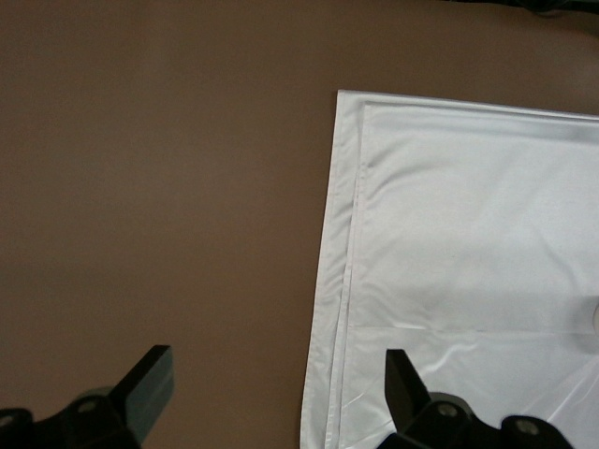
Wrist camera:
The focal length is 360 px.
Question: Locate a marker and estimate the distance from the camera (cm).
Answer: I don't see a marker.

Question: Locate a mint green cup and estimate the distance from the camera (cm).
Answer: This photo doesn't show any mint green cup.

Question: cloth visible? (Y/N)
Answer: Y

